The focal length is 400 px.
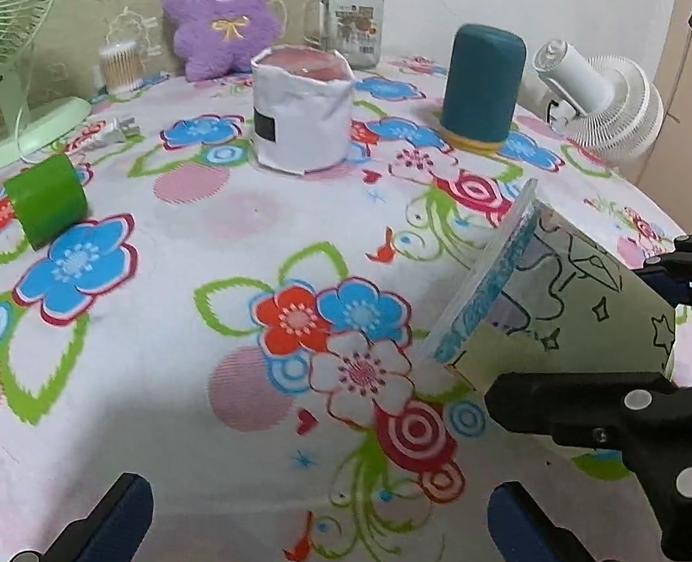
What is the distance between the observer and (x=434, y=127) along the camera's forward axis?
347 millimetres

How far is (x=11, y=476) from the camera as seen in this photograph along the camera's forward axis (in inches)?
4.22

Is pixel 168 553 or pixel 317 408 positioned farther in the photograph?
pixel 317 408

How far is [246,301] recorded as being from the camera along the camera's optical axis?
17.9cm

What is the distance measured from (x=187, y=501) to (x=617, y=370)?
0.466 ft

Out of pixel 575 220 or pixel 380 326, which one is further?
pixel 575 220

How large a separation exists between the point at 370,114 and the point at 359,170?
4.73 inches

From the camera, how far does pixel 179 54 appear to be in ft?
1.430

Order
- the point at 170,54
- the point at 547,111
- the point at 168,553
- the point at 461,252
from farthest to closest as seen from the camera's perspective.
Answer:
the point at 547,111 → the point at 170,54 → the point at 461,252 → the point at 168,553

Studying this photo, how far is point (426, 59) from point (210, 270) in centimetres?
57.5

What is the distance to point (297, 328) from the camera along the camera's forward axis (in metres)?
0.170

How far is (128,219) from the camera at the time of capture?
0.742ft

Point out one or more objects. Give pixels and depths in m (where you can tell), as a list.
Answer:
- white fan (603, 101): 0.620 m
- white paper-wrapped pot (303, 111): 0.229 m
- glass jar (352, 18)
- upside-down teal cup (482, 84): 0.278 m
- purple plush (220, 9)
- floral tablecloth (182, 404): 0.140 m

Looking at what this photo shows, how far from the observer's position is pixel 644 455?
62mm

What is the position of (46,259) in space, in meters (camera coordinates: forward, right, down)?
(0.201, -0.183, -0.023)

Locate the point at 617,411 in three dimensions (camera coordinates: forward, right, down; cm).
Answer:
(7.6, 6.5, 2.7)

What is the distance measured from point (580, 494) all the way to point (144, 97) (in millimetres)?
552

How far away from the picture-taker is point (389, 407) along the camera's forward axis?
0.477 feet
